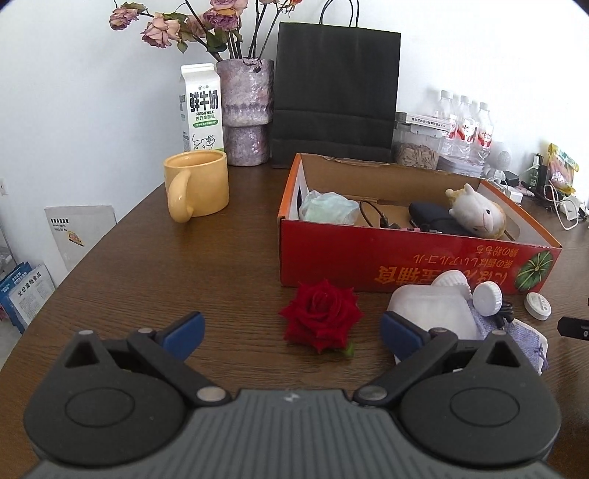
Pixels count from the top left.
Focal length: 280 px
nearer item, the surface at [436, 355] vs the surface at [72, 167]:
surface at [436, 355]
estimated depth of the surface at [263, 461] (inches):
1.5
straight-line distance the surface at [437, 135] to the surface at [436, 355] (inches):
22.2
far object the surface at [227, 112] vs the surface at [183, 210]:
surface at [227, 112]
range to the surface at [407, 24] (inches):
18.3
measured depth of the surface at [437, 135] (inches):
19.5
